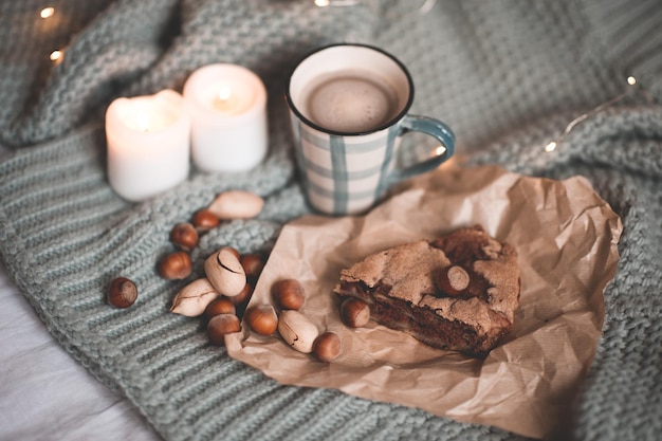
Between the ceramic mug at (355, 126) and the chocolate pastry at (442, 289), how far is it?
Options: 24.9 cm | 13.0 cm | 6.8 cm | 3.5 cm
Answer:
13.0 cm
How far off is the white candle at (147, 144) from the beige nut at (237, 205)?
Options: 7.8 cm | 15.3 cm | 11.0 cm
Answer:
7.8 cm
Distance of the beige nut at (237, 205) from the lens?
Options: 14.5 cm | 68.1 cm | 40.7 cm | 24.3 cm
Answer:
68.1 cm
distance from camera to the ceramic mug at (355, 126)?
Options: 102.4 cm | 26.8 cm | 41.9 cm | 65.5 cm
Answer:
65.5 cm
